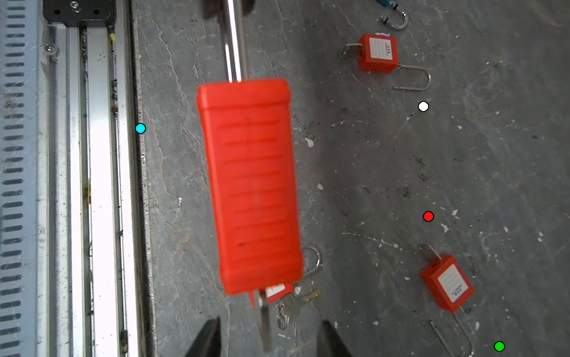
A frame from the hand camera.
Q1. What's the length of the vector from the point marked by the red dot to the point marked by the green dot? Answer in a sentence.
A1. The Euclidean distance from the point marked by the red dot to the point marked by the green dot measures 16.4 centimeters.

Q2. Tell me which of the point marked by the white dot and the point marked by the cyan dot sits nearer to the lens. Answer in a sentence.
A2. Out of the point marked by the white dot and the point marked by the cyan dot, closest to the camera is the point marked by the cyan dot.

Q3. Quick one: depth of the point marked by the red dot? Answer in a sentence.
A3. The point marked by the red dot sits 34.8 centimeters from the camera.

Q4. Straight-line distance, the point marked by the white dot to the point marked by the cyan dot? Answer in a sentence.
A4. Between the point marked by the white dot and the point marked by the cyan dot, the distance is 36.1 centimeters.

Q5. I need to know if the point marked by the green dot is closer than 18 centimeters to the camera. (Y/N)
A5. N.

